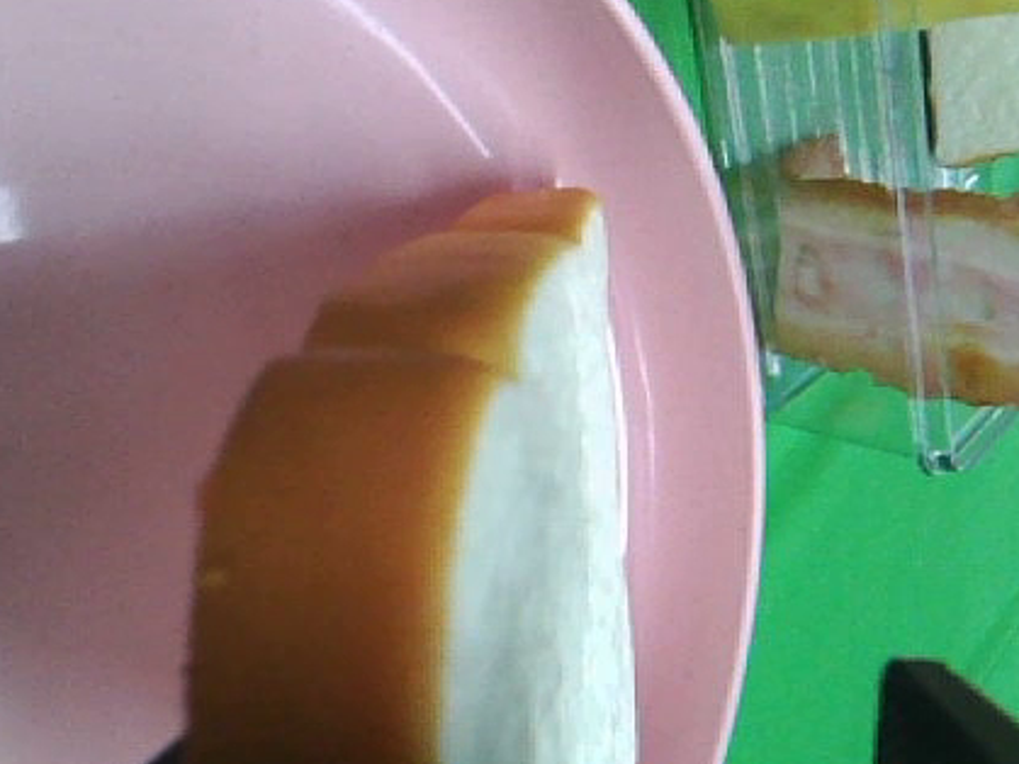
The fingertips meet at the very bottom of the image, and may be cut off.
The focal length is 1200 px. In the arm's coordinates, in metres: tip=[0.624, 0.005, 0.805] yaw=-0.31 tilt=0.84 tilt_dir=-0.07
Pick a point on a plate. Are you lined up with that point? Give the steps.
Plate: at (117, 135)
Spot straight below the gripper: (197, 591)
Error right in the picture: about -0.008 m
Error up in the picture: about 0.060 m
Picture right, in the arm's axes = (cos(yaw), sin(yaw)) = (cos(-0.31), sin(-0.31)) = (0.952, -0.305)
Picture up, in the arm's axes = (-sin(yaw), cos(yaw)) = (0.305, 0.952)
Move = error right * picture right + error up * picture up = -0.008 * (0.952, -0.305) + 0.060 * (0.305, 0.952) = (0.011, 0.060) m
Target = tip + move = (0.624, 0.005) + (0.011, 0.060) = (0.635, 0.065) m
Length of the move = sqrt(0.011^2 + 0.060^2) = 0.061 m
Lined up (within 0.02 m)? 0.061 >= 0.02, so no
